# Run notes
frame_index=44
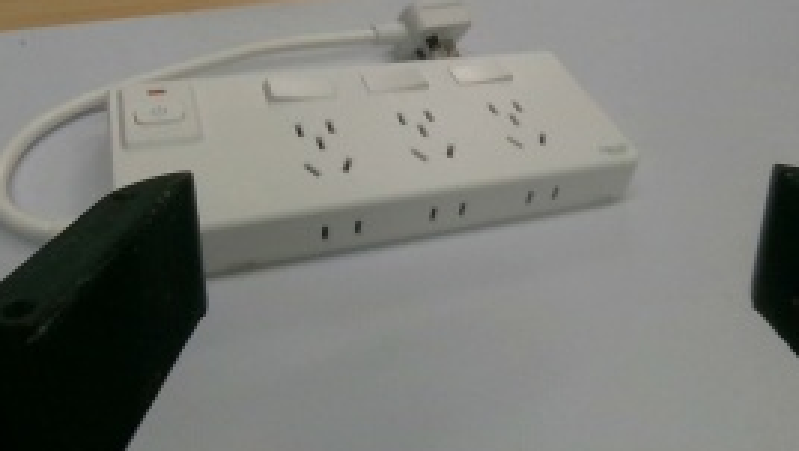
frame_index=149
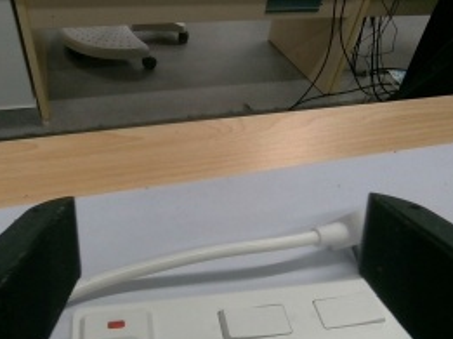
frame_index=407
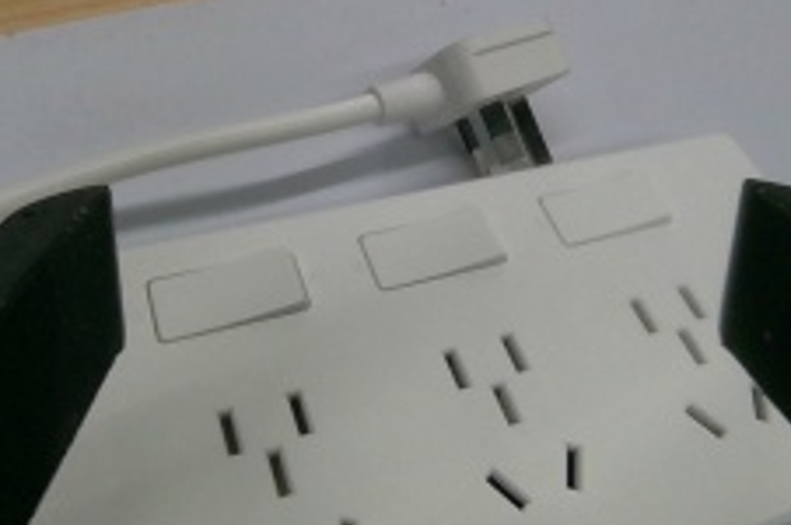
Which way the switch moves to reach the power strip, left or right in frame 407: right.
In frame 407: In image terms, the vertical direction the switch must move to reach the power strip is down.
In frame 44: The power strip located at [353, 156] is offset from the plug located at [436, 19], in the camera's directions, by 4 cm left, 7 cm down and 7 cm back.
